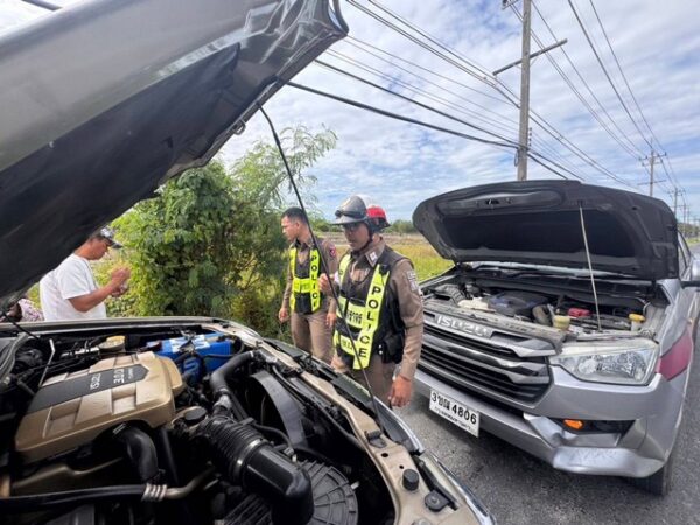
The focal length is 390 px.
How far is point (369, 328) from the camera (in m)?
1.626
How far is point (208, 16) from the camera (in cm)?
71.6
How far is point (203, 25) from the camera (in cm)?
71.0
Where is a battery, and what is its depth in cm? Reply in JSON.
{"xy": [198, 345], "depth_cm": 147.6}
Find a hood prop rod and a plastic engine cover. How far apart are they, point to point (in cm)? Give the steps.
Hood prop rod: at (323, 260), depth ≈ 98.3 cm
Plastic engine cover: at (98, 403), depth ≈ 98.5 cm
Offset across the image ≈ 66.7 cm
Depth offset = 98.5 − 98.3 = 0.2 cm
Distance = √(offset across the image² + depth offset²) = √(66.7² + 0.2²) = 66.7 cm
